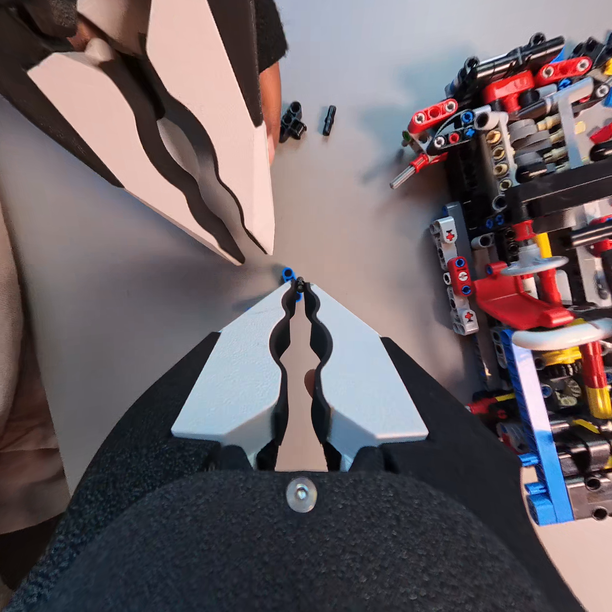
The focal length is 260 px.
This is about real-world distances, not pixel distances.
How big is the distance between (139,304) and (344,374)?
0.168 m

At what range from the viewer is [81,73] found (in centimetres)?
8.9

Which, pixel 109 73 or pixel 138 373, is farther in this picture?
pixel 138 373

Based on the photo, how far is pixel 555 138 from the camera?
133mm

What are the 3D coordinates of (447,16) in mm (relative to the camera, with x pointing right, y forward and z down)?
(84, 161, -172)

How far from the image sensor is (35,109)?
0.094 m

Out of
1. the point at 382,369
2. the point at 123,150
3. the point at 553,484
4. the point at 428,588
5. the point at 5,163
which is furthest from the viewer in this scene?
the point at 5,163

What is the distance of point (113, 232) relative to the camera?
0.598ft

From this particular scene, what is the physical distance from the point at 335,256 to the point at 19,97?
151 mm

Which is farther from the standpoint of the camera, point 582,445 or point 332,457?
point 332,457

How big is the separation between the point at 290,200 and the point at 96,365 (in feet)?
0.598

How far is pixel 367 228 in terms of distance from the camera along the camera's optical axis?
0.173 m

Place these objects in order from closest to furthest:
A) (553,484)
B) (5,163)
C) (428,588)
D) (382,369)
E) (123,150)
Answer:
(428,588) < (382,369) < (123,150) < (553,484) < (5,163)

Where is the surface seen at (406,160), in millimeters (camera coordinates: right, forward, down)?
(63, 168, -92)

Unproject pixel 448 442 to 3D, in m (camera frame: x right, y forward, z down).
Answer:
(0.033, 0.062, 0.032)

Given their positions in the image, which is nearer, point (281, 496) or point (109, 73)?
point (281, 496)

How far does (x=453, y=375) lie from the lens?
0.582 feet

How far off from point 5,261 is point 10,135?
0.293 ft

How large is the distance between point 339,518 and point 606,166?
0.558ft

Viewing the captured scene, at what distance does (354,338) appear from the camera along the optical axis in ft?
0.308

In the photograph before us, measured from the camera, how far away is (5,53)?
8.4 centimetres

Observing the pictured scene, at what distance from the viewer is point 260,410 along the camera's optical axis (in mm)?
68

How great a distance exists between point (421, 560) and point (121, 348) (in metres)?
0.211
